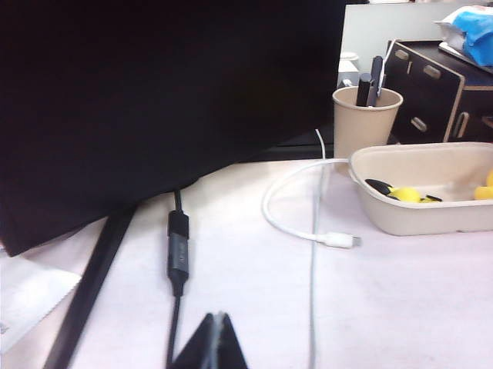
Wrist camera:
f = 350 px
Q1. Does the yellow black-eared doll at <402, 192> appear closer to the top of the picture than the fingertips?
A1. Yes.

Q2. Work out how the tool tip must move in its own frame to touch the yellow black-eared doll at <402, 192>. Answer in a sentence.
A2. It's 15.3 centimeters right, 9.3 centimeters down and 23.3 centimeters forward in the gripper's frame.

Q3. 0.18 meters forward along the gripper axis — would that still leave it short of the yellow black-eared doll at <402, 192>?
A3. Yes

